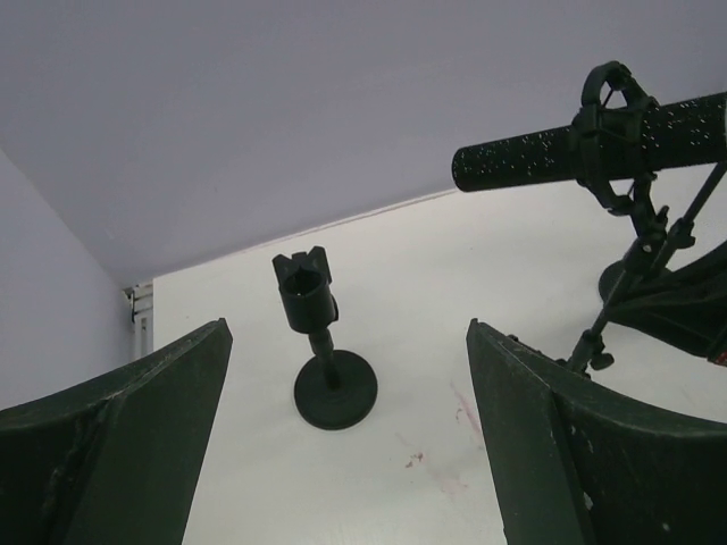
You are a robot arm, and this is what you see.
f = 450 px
Query: What's the distance from my viewpoint to point [626, 318], in m? Round it. Return JSON.
Result: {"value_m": 0.37}
Query: Is point [375, 509] nearer the camera than point [487, 145] is? Return JSON.
Result: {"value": false}
Query: Point [94, 407] or point [170, 305]: which one is nearer the camera? Return JSON.
Result: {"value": "point [94, 407]"}
Query: What's the camera's distance to point [596, 148], in m? Round it. Return JSON.
Result: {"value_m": 0.28}
